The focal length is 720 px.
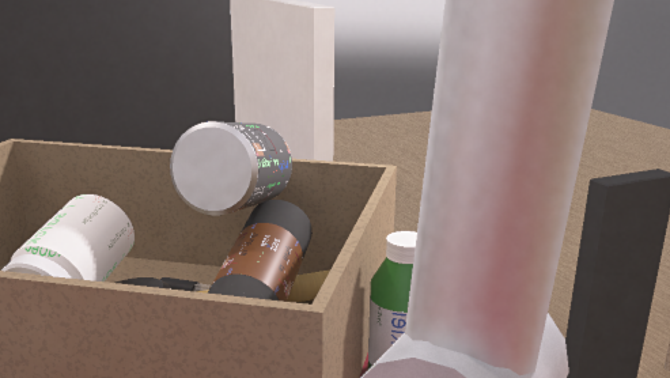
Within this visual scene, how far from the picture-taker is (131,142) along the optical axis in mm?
1151

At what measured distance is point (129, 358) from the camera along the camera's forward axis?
0.429 m

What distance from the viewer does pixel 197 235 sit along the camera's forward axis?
72.8cm

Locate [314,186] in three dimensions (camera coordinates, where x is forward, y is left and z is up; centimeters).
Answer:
(68.5, 1.9, 0.1)

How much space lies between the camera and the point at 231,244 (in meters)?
0.723

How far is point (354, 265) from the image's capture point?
0.480 metres

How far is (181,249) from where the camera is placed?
2.418 ft

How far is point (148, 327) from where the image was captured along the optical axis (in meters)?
0.419

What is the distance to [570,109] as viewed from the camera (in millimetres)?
272
